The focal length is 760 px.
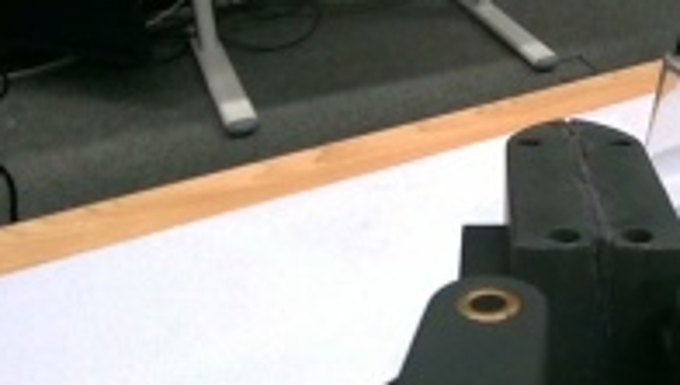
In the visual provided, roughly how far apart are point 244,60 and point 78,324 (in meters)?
1.555

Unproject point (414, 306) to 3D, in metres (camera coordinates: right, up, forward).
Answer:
(0.037, -0.055, 0.367)

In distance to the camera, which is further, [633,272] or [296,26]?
[296,26]

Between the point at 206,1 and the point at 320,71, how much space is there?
0.296 m

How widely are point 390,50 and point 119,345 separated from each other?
160.2cm

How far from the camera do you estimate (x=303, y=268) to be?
1.293ft

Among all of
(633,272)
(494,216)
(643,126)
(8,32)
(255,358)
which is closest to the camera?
(633,272)

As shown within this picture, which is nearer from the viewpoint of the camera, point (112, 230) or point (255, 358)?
point (255, 358)

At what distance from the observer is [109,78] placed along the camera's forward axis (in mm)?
1868

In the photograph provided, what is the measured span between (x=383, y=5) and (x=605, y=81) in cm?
162.8

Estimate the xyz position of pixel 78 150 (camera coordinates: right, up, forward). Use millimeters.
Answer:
(-512, 88, 1646)

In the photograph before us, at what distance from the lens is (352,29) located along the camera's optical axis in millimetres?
1995

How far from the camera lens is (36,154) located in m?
1.640

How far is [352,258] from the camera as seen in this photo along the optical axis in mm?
397

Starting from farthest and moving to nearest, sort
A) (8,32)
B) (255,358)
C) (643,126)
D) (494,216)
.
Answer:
(8,32)
(643,126)
(494,216)
(255,358)

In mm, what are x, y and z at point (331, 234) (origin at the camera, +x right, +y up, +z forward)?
(-3, -22, 412)

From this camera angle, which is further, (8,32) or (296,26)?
(296,26)

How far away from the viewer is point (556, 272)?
0.263 ft

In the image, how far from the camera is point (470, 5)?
202.7cm

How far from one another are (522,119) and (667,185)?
16.4 centimetres

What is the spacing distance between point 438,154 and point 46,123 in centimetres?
143.9

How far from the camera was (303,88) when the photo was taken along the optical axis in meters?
1.762

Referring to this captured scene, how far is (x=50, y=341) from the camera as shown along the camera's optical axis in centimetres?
37.3
